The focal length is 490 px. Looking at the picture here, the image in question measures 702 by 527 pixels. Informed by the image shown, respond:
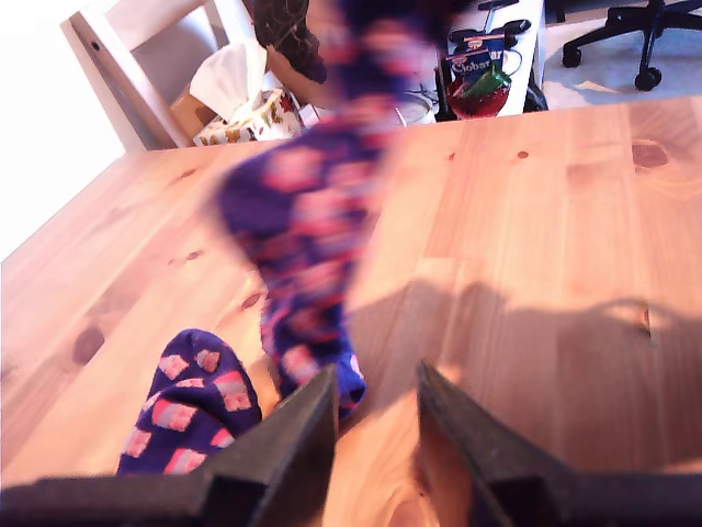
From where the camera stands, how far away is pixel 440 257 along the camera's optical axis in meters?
0.359

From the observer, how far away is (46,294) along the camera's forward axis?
46.3cm

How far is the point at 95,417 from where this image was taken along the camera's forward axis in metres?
0.333

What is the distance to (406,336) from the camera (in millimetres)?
313

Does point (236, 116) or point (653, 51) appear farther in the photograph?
point (653, 51)

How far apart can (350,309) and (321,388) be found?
232 millimetres

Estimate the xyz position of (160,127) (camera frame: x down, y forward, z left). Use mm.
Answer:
(-197, 674, 274)

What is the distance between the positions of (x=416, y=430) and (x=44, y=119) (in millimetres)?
574

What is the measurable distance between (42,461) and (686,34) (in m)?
2.628

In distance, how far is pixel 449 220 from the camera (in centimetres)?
38.8

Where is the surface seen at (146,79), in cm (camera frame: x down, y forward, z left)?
(-25.4, 65.5, 28.4)

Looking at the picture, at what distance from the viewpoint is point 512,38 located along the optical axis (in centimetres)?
150.1

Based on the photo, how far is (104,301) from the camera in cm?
43.1

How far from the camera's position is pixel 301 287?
0.217 m

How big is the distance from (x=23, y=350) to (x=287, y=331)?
11.70 inches

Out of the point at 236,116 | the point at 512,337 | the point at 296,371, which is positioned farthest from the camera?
the point at 236,116

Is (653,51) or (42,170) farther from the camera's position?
(653,51)

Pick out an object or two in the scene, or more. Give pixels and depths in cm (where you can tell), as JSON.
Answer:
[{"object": "hanging sock", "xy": [313, 220]}, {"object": "tissue box", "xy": [247, 93], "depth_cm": 68.7}]
